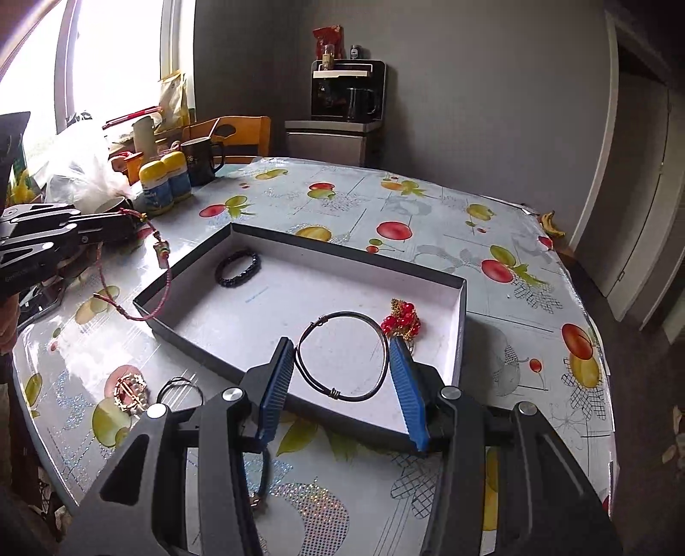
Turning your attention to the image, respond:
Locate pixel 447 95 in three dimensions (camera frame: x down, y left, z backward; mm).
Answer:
(-931, -542, -997)

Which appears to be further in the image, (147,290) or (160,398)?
(147,290)

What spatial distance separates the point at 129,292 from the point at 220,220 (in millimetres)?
200

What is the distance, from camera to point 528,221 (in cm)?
47.3

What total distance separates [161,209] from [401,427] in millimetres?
549

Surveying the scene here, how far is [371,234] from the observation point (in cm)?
38.2

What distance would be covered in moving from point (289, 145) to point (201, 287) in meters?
1.064

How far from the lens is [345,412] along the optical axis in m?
0.179

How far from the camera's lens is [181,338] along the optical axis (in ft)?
0.579

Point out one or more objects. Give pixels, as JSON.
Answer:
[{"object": "pink cord bracelet", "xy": [162, 254]}, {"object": "wire bangle", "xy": [343, 355]}]

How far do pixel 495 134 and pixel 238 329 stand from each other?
142.8 centimetres

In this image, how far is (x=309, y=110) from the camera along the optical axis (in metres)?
1.286

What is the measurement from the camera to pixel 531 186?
1081 millimetres

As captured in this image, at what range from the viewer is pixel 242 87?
1.052 meters

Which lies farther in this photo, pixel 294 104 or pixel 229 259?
pixel 294 104

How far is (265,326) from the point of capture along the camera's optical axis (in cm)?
23.9

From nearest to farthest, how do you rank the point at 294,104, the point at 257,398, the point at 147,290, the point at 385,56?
the point at 257,398
the point at 147,290
the point at 385,56
the point at 294,104

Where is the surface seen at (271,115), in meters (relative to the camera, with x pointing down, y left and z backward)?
(-1.025, 0.421, -1.366)
